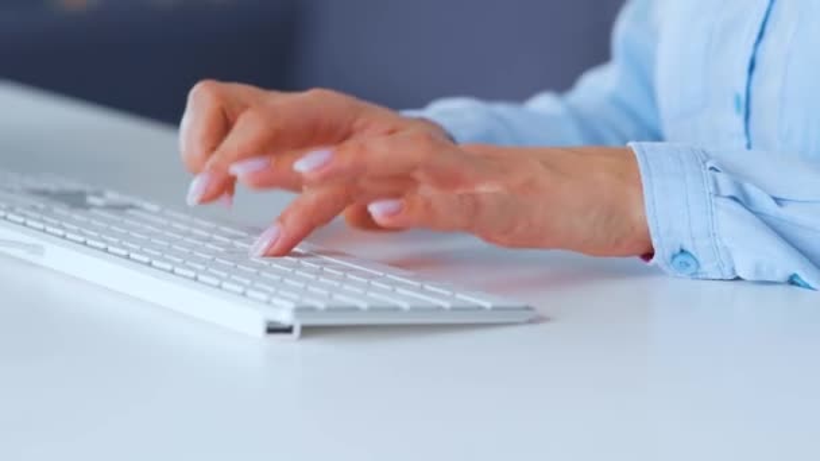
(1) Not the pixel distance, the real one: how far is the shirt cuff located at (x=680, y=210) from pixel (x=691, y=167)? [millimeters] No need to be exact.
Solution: ~24 mm
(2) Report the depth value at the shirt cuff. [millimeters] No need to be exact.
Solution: ~1124 mm
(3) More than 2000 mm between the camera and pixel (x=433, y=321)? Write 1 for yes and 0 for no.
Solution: 0
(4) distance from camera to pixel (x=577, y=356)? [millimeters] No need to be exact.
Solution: ~989 mm
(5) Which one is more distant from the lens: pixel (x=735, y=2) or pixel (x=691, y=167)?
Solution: pixel (x=735, y=2)
